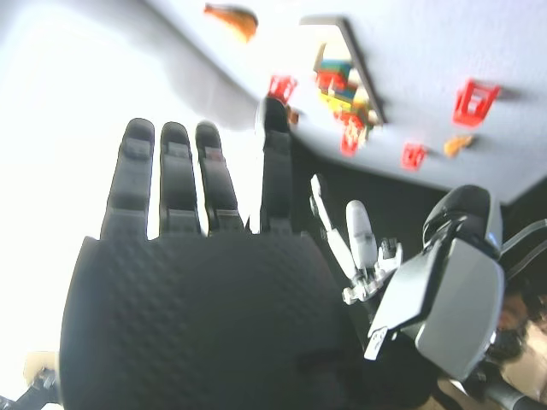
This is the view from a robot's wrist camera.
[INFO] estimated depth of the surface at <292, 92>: 49.8 cm
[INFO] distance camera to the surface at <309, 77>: 42.3 cm
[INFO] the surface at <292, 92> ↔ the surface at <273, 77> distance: 4.6 cm
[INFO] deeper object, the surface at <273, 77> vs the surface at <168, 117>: the surface at <168, 117>
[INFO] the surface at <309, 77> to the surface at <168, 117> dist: 30.3 cm
